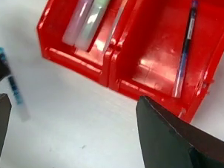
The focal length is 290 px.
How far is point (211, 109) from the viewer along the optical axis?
1.362ft

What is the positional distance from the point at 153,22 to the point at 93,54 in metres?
0.10

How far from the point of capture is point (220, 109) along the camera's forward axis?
16.23 inches

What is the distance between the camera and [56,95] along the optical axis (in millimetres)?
476

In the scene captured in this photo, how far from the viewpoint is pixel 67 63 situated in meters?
0.43

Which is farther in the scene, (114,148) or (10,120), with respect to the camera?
(10,120)

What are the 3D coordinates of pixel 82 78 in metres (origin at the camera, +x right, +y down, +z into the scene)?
(-0.049, -0.009, 0.467)

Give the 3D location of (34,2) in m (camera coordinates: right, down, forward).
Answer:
(-0.137, -0.144, 0.498)

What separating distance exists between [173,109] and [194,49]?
0.10m

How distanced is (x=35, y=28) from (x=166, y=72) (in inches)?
9.29

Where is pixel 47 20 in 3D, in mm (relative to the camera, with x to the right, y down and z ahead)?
(-93, -91, 408)

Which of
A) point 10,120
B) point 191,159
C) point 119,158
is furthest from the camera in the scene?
point 10,120

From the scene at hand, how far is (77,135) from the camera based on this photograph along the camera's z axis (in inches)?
18.26

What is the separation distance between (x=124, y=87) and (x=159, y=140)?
0.30 m

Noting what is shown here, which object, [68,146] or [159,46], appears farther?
[68,146]

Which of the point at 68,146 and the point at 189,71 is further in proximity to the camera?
the point at 68,146

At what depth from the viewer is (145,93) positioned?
1.302 ft

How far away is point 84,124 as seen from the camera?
0.46 m

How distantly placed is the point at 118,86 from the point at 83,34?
0.11 meters

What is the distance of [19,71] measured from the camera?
0.50 meters

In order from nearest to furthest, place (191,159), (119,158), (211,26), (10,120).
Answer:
(191,159) < (211,26) < (119,158) < (10,120)

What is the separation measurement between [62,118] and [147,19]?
0.675ft

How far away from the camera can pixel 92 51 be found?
45.9 cm
